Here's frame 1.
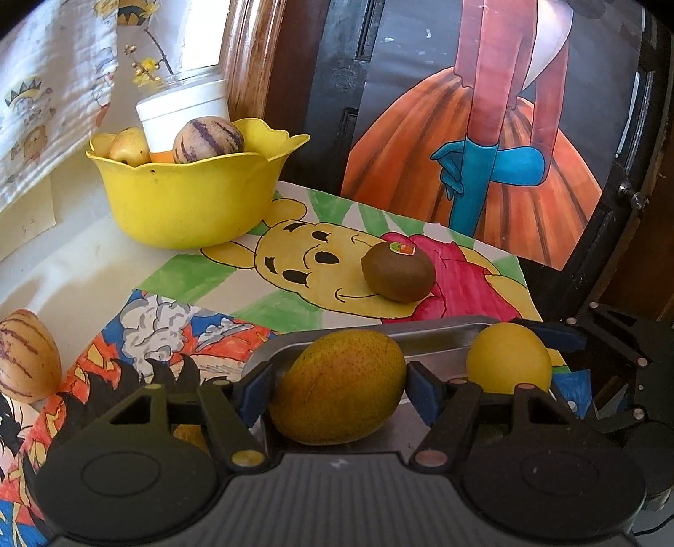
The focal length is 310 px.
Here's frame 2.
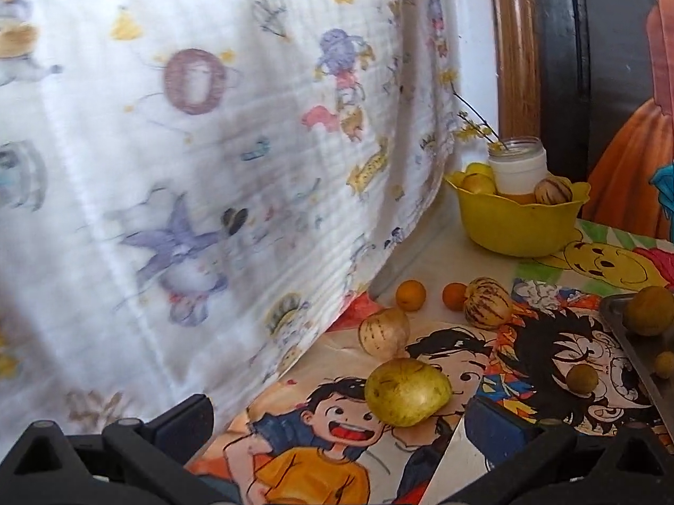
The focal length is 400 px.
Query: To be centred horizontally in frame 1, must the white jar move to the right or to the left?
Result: right
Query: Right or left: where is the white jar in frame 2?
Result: right
